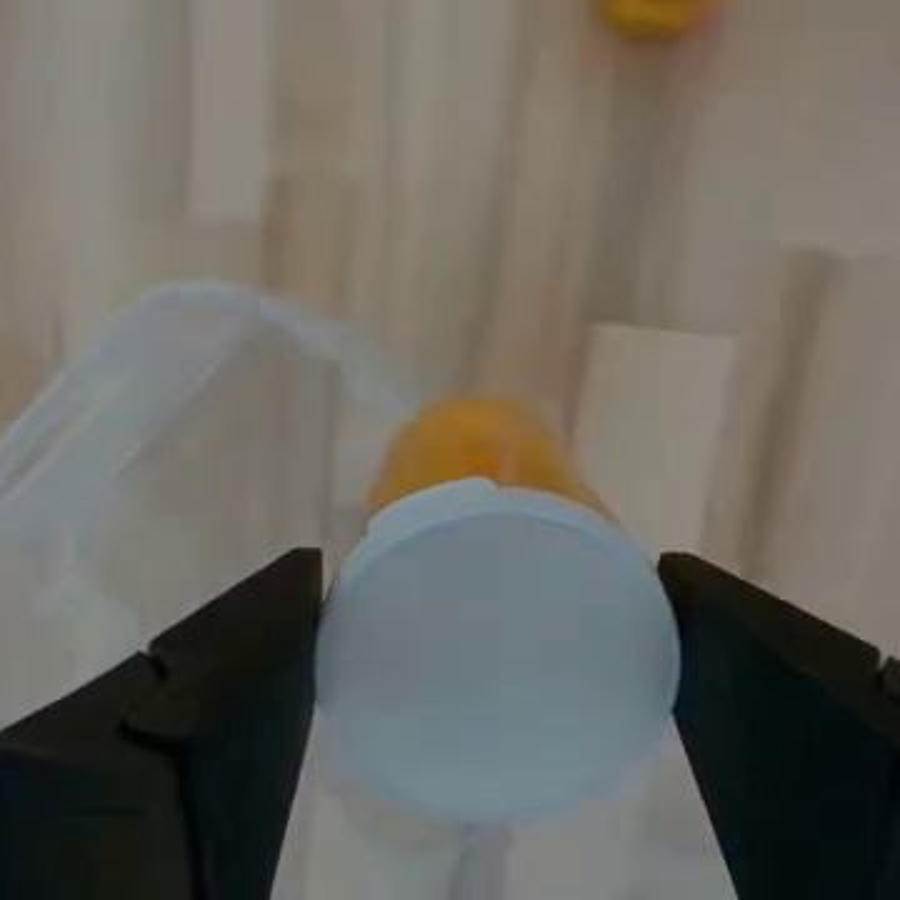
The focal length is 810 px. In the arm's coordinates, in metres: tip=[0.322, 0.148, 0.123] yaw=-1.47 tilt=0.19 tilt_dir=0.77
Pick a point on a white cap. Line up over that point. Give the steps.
White cap: at (501, 646)
Where the gripper would land: (501, 600)
Gap right in the image ≈ 0.001 m
Gap up in the image ≈ 0.001 m
Image right, in the arm's axes = (cos(yaw), sin(yaw)) = (cos(-1.47), sin(-1.47)) = (0.101, -0.995)
Image up, in the arm's axes = (-sin(yaw), cos(yaw)) = (0.995, 0.101)
Move = gap right * image right + gap up * image up = 0.001 * (0.101, -0.995) + 0.001 * (0.995, 0.101) = (0.001, -0.001) m
Goal = tip + move = (0.322, 0.148) + (0.001, -0.001) = (0.323, 0.147) m
Length of the move = sqrt(0.001^2 + (-0.001)^2) = 0.001 m
Lined up before the move (within 0.02 m)? 0.001 < 0.02, so yes
